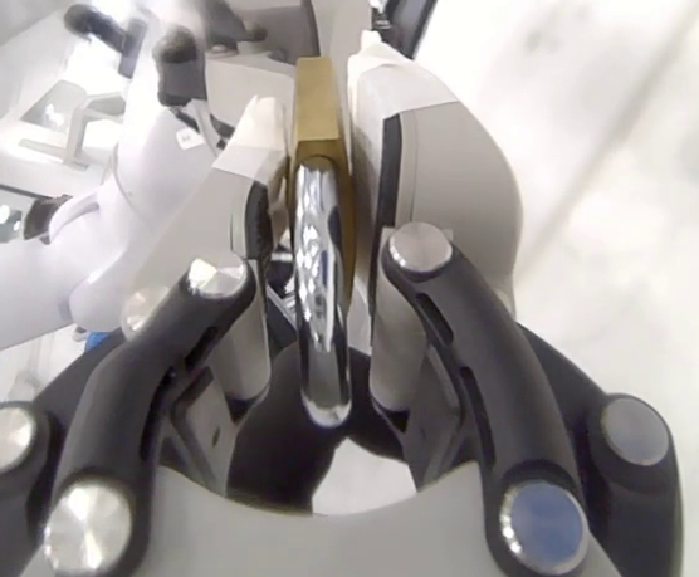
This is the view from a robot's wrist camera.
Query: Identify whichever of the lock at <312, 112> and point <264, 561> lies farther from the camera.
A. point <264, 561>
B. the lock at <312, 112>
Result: B
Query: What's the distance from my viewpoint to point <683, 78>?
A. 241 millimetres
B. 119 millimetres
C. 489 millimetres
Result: A
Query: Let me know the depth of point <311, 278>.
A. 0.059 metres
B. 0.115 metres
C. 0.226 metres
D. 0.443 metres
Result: B
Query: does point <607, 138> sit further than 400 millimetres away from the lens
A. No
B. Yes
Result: A
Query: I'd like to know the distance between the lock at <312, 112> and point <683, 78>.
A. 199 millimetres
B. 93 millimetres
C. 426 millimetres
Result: A
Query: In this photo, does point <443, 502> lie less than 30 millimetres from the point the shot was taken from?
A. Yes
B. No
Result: B
